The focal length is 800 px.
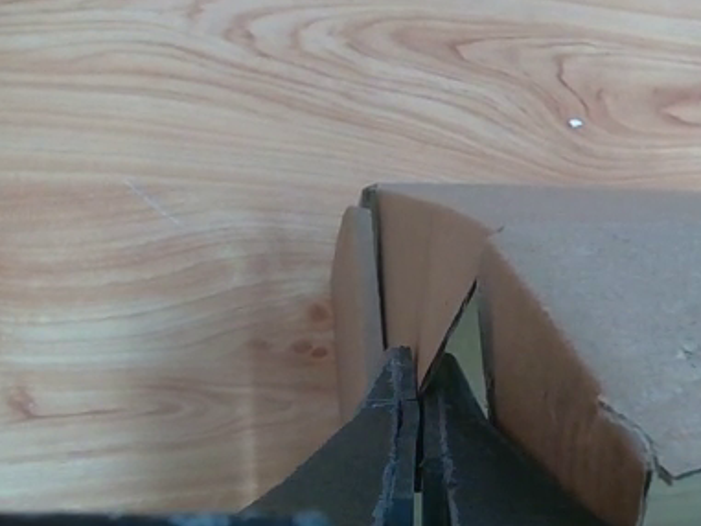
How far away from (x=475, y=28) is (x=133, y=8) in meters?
0.114

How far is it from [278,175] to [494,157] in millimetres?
73

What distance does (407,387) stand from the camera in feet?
0.401

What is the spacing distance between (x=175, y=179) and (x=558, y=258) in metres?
0.154

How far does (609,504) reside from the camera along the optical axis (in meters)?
0.074

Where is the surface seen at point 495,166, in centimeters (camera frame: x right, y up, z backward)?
(4.9, 3.2, -26.1)

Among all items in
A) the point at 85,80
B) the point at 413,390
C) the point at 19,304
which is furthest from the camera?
the point at 85,80

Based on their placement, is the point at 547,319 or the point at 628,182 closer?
the point at 547,319

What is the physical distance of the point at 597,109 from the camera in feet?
0.920

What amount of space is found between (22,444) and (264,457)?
58 mm

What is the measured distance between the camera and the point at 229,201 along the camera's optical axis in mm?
233

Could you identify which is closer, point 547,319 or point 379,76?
point 547,319

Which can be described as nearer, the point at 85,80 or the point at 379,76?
the point at 85,80

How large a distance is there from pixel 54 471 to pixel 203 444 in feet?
0.116

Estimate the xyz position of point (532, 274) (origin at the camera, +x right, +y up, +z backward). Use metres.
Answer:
(0.023, -0.001, -0.096)

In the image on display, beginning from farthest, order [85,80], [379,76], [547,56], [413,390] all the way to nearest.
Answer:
[547,56]
[379,76]
[85,80]
[413,390]

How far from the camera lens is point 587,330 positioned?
0.084 metres

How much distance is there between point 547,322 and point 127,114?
0.580 ft

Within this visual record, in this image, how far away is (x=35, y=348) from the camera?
0.207 metres

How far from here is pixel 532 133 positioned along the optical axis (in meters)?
0.269

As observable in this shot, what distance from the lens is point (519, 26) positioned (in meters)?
0.284

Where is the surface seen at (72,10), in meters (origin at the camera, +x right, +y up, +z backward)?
(-0.081, 0.074, -0.242)

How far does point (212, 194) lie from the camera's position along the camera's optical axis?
233mm
